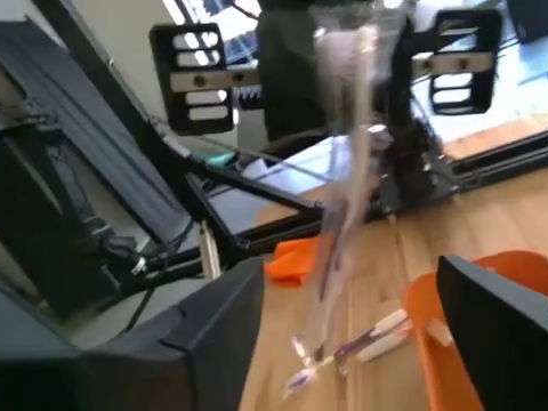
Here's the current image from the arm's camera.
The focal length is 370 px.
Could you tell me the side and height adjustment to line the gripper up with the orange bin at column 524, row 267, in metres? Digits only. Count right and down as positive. [+0.188, +0.129]
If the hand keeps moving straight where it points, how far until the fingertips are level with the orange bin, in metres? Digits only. 0.222
